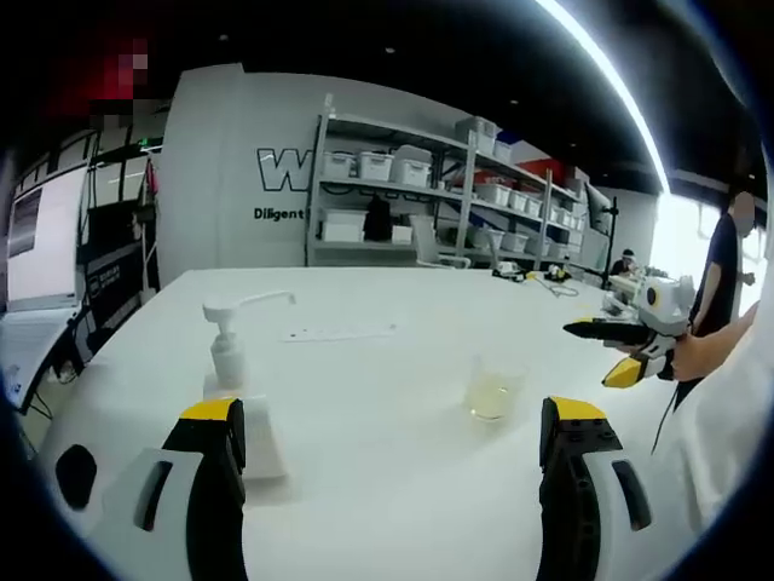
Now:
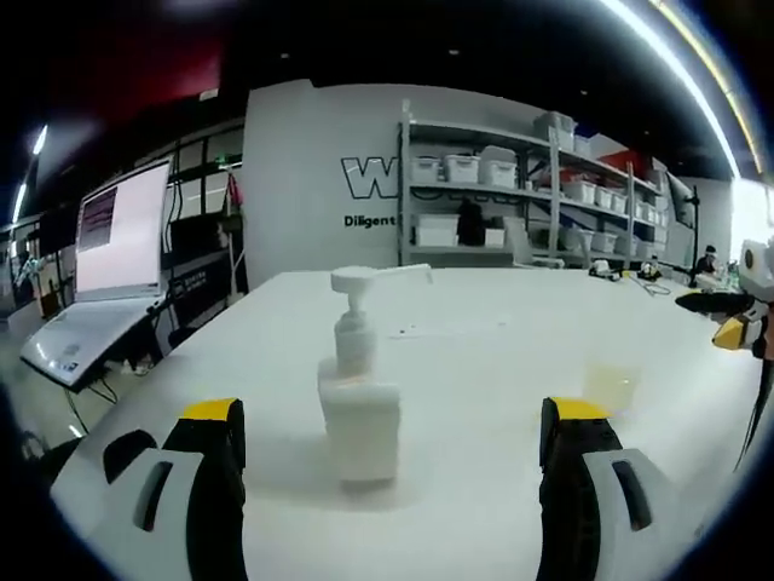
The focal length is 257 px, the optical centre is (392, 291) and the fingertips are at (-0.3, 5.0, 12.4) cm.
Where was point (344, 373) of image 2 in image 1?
[223, 387]
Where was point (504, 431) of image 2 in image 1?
[388, 433]
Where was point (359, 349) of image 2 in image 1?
[230, 368]
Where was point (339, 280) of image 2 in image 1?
[209, 311]
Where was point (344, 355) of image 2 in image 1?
[220, 372]
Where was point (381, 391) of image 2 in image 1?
[254, 402]
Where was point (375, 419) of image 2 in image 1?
[252, 426]
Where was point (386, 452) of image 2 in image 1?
[269, 454]
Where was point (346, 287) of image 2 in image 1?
[215, 317]
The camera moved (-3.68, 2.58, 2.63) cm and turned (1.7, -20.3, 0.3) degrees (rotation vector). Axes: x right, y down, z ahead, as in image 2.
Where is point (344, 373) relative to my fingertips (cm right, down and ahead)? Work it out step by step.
Match in image 1: (223, 387)
Lens distortion: too large to triangulate
Estimated depth ≈ 17.3 cm
Right of the camera ≈ -3.4 cm
Down from the camera ≈ 5.8 cm
From the fingertips = (right, down, depth) - fingertips = (-3.4, 5.8, 17.3) - (-0.3, 5.0, 12.4) = (-3.1, 0.8, 4.9) cm
Would the fingertips close on that exact spot? no
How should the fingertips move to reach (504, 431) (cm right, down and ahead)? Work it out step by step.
Match in image 1: (388, 433)
Lens distortion: too large to triangulate
Estimated depth ≈ 24.4 cm
Right of the camera ≈ 13.0 cm
Down from the camera ≈ 16.2 cm
From the fingertips = (right, down, depth) - fingertips = (13.0, 16.2, 24.4) - (-0.3, 5.0, 12.4) = (13.3, 11.2, 12.0) cm
Would the fingertips close on that exact spot? no
